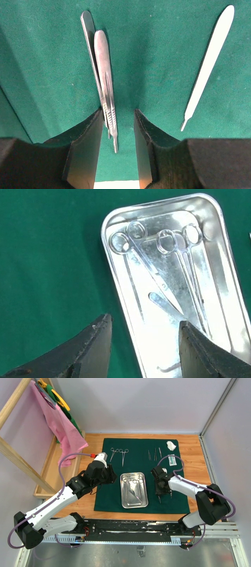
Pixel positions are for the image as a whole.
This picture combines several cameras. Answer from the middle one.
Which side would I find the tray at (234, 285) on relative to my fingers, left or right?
Right

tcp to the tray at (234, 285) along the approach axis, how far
About 0.16m

